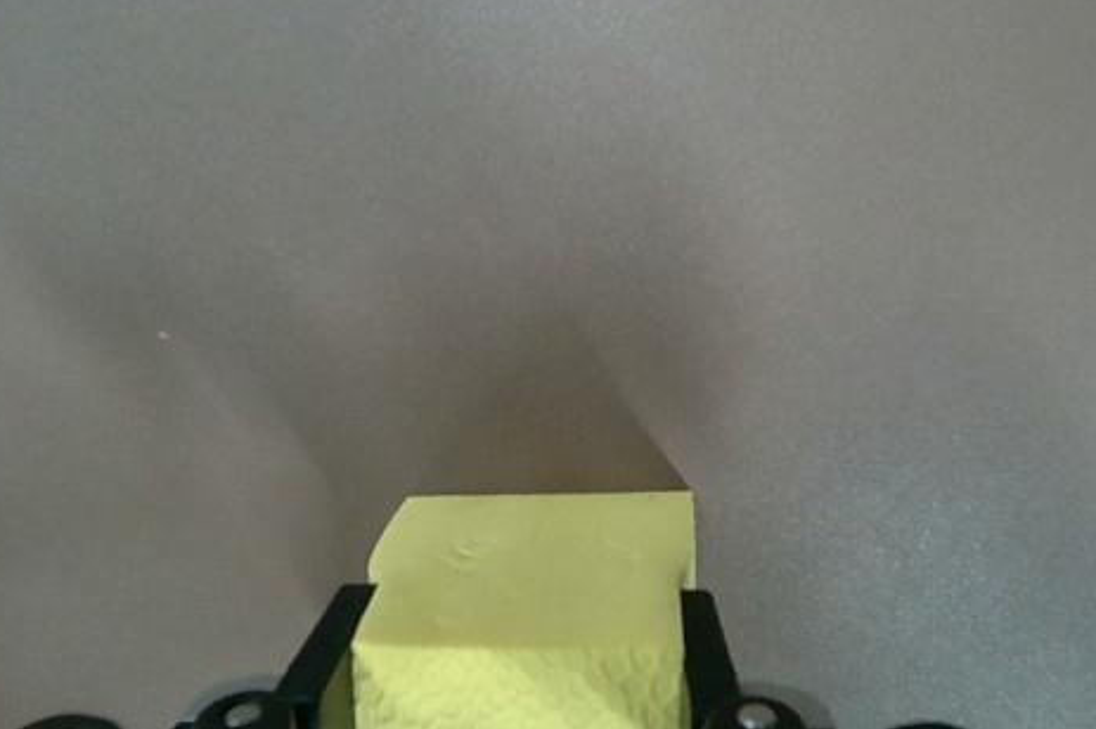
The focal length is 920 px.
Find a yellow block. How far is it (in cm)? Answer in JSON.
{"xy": [517, 644], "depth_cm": 13.2}
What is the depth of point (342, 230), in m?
0.183
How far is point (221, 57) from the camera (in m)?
0.179
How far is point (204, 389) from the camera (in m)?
0.192
